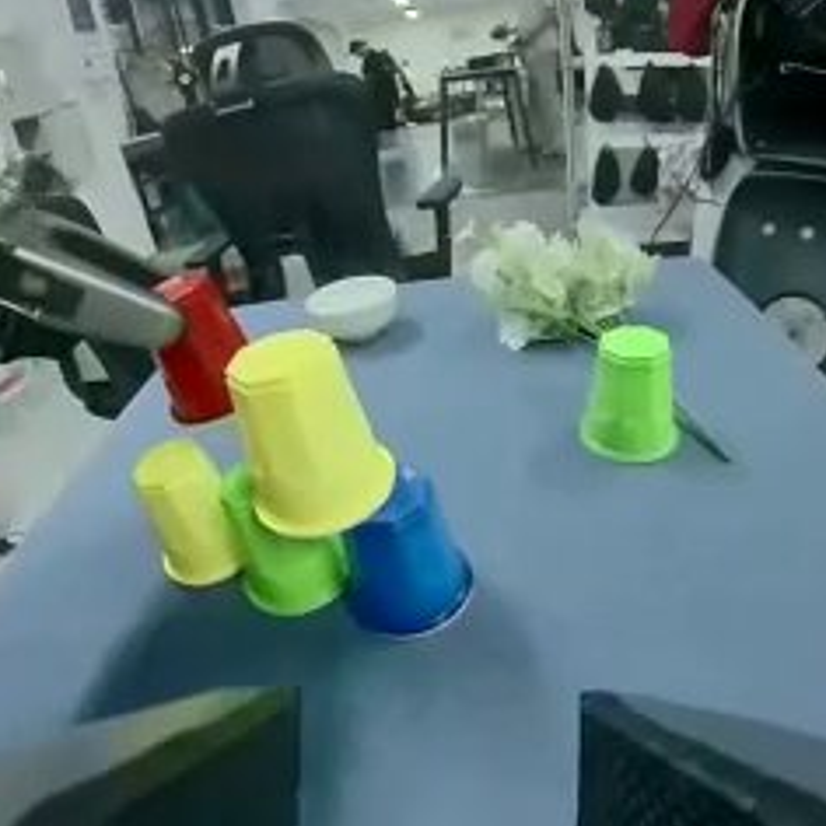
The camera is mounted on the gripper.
Would the blue cup seen at (404, 558) go between two walls 0.03 m apart? (Y/N)
N
For this image, determine the depth of the blue cup seen at (404, 558). Use metres. Just the number.
0.263
